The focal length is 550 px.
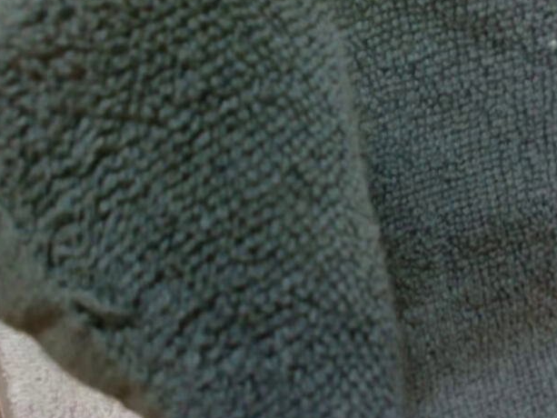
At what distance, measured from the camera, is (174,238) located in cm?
9.4

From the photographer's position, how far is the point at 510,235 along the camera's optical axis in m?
0.120

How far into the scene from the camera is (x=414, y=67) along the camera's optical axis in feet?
0.372

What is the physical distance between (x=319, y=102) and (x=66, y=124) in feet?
0.141

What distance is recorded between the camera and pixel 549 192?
11.8 cm

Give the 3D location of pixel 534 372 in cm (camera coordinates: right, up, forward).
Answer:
(6.1, -3.9, 13.0)

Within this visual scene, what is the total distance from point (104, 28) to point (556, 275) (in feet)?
0.348

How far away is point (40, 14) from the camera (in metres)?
0.089

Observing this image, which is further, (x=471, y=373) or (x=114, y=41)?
(x=471, y=373)

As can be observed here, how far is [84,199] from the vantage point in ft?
0.305

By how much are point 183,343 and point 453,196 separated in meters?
0.064

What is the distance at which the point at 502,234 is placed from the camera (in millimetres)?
120

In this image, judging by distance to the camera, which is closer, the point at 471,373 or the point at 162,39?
the point at 162,39

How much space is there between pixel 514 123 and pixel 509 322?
0.045 metres

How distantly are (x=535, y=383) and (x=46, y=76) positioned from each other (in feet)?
0.405

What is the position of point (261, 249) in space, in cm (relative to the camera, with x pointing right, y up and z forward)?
(-0.3, -0.7, 9.5)

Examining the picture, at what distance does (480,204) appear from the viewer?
118 mm

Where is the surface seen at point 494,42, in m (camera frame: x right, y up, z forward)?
(0.044, 0.034, 0.114)

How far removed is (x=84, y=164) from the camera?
0.303 feet

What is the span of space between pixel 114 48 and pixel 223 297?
45 mm
